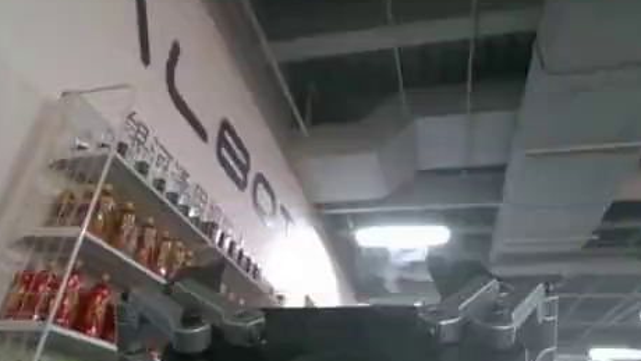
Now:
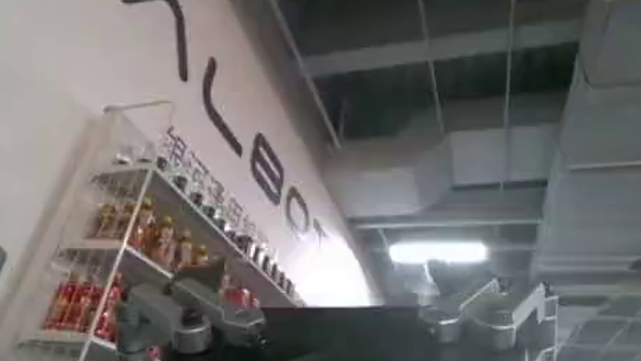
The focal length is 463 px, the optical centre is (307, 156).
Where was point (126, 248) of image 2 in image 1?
[85, 235]
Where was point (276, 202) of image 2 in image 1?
[242, 188]
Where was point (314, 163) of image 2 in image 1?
[280, 148]
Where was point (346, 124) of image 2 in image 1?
[312, 110]
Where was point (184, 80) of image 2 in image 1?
[146, 63]
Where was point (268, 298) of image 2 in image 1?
[235, 284]
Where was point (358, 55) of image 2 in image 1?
[324, 40]
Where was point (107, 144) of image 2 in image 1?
[65, 129]
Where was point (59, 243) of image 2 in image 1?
[15, 230]
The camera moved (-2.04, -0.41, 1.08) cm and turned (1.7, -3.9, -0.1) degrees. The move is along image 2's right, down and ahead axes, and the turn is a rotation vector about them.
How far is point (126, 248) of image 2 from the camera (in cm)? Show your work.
Match in image 1: (85, 235)
Lens distortion: small
With the camera's turn undone = (85, 235) rotated by (-1.7, 3.9, 0.1) degrees = (121, 246)
Parallax in x = 121 - 126 = -5 px, too small to triangulate
Depth ≈ 170.4 cm
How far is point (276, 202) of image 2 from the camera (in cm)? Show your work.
Match in image 1: (242, 188)
Lens distortion: small
With the camera's turn undone = (242, 188) rotated by (-1.7, 3.9, 0.1) degrees = (274, 201)
Parallax in x = 274 - 276 = -2 px, too small to triangulate
Depth ≈ 408.0 cm
